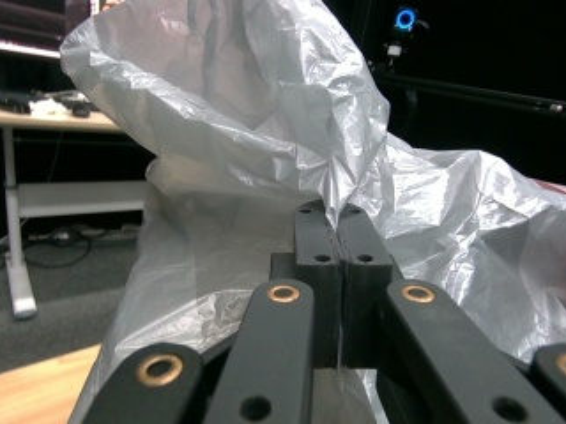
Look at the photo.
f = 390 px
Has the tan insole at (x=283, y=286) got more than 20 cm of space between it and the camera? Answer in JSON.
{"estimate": null}
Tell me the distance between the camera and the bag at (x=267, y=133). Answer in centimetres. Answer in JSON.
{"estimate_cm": 14}
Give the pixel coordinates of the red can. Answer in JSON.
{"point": null}
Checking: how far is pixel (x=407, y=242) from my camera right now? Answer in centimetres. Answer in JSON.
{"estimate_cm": 14}
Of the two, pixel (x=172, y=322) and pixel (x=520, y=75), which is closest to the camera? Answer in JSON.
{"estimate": "pixel (x=172, y=322)"}
